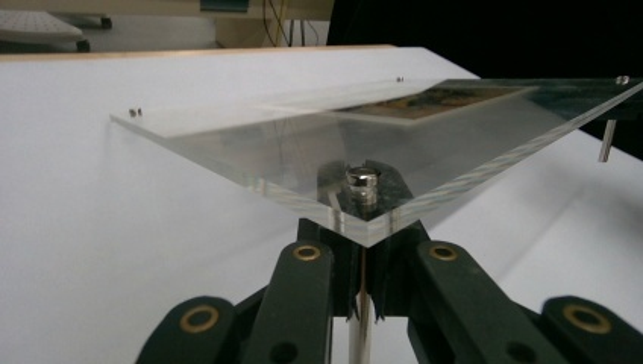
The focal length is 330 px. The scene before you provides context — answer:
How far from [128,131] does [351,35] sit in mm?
1286

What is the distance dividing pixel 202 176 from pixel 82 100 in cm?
12.3

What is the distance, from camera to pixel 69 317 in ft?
0.442

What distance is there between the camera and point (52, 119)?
224mm

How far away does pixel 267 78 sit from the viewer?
352mm

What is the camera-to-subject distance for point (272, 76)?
357 millimetres

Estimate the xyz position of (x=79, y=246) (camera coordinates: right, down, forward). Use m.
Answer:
(-0.118, 0.031, 0.159)

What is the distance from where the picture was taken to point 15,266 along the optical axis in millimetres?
146

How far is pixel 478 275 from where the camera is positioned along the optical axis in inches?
2.51

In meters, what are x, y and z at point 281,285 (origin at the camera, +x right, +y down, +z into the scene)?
(-0.008, 0.020, 0.062)

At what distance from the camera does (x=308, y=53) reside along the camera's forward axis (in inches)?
17.26

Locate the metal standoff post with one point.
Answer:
(361, 188)

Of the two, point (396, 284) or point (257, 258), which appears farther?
point (257, 258)

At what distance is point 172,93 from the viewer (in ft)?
0.933

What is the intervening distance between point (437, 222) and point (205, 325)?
8.24 inches

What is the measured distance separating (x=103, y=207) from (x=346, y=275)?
160 mm

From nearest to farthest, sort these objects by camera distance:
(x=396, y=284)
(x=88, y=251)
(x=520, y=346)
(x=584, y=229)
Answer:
(x=520, y=346), (x=396, y=284), (x=88, y=251), (x=584, y=229)

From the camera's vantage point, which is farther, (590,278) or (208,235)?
(590,278)
